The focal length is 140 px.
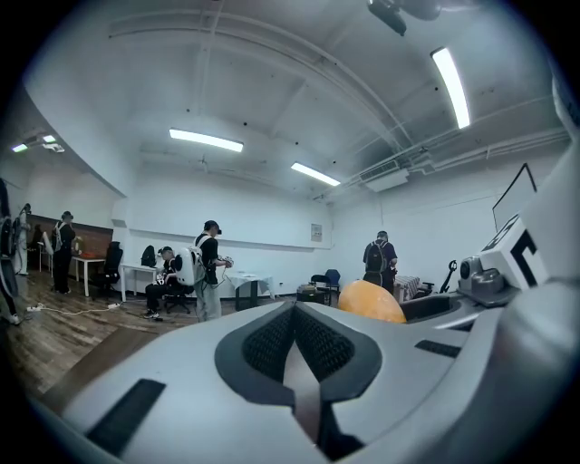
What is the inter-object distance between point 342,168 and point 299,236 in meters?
2.407

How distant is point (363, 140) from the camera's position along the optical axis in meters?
2.435

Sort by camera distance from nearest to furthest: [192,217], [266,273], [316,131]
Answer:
[316,131] < [192,217] < [266,273]

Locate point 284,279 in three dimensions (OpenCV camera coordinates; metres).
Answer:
(-0.289, 1.367, 4.013)

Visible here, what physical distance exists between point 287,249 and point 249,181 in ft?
7.665

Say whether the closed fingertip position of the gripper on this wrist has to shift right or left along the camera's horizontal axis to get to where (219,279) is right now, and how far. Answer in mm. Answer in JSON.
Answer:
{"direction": "left", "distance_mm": 1906}

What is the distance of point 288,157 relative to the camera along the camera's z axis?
313.9 centimetres

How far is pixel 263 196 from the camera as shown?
12.943 feet

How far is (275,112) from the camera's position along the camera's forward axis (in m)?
2.015

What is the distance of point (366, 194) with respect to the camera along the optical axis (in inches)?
152.82

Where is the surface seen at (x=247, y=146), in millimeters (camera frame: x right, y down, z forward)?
(-1043, -2004, 2736)

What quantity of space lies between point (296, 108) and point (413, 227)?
356.7cm

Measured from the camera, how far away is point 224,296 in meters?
3.144

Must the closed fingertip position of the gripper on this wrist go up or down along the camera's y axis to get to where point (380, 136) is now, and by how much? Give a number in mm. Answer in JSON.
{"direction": "up", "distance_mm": 2001}

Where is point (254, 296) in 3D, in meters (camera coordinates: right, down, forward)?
(-0.878, 1.393, 2.841)

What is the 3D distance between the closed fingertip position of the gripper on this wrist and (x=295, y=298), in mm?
4047

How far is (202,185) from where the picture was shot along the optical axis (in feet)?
10.388

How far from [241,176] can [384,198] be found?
405.9 centimetres

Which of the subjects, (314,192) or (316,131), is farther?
(314,192)

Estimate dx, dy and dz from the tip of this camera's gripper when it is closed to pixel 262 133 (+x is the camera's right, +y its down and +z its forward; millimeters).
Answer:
(-660, -2148, 2342)

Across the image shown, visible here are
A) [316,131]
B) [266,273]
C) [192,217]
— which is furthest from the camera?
[266,273]

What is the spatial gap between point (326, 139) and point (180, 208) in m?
3.833

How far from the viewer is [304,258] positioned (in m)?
4.401

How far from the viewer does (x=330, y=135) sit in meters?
2.463

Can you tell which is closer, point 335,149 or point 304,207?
point 335,149

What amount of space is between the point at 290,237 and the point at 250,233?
1219 mm
